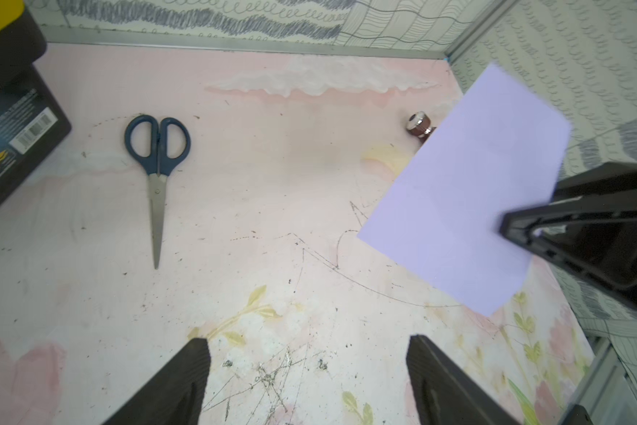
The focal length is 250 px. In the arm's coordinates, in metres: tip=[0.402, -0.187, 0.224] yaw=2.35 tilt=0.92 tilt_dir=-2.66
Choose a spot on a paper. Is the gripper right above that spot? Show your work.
Paper: at (483, 168)
Where the gripper would land: (241, 332)
Gap right in the image ≈ 0.111 m
Gap up in the image ≈ 0.091 m
Image right, in the arm's axes = (cos(yaw), sin(yaw)) = (cos(2.35), sin(2.35)) = (-0.703, 0.711)
Image up, in the arm's axes = (-sin(yaw), cos(yaw)) = (-0.711, -0.703)
Move = gap right * image right + gap up * image up = 0.111 * (-0.703, 0.711) + 0.091 * (-0.711, -0.703) = (-0.143, 0.015) m
Goal = tip + move = (0.402, -0.187) + (-0.143, 0.015) = (0.259, -0.172) m
Length of the move = sqrt((-0.143)^2 + 0.015^2) = 0.144 m
Lined up (within 0.02 m)? 0.144 >= 0.02, so no
